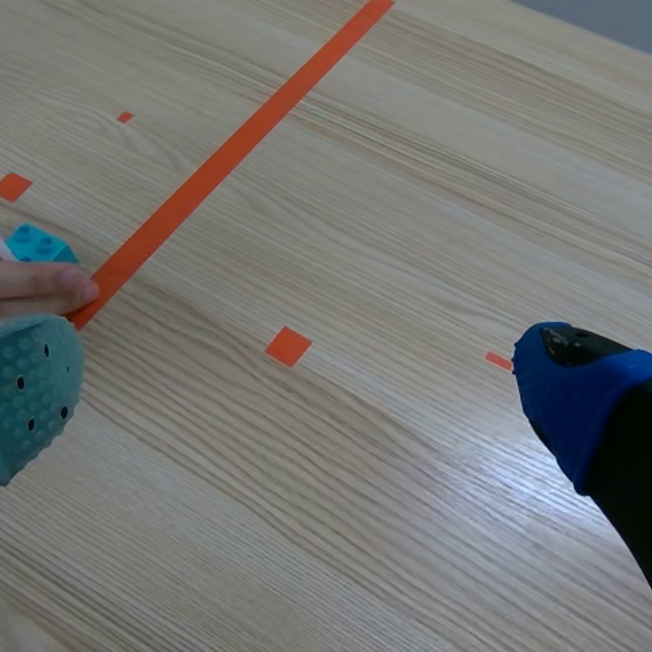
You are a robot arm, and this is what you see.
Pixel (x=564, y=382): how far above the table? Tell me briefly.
Its height is 19.0 cm.
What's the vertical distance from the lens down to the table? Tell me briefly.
The camera is at 27.7 cm.
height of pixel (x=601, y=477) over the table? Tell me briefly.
Its height is 18.6 cm.
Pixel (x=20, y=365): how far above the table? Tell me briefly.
Its height is 19.0 cm.
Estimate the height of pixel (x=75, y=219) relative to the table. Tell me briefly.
It's 0.0 cm up.
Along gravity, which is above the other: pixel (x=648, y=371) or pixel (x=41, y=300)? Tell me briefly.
It's pixel (x=648, y=371).
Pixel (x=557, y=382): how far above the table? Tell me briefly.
It's 18.8 cm up.
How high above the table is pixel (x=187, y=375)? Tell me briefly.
It's 0.0 cm up.
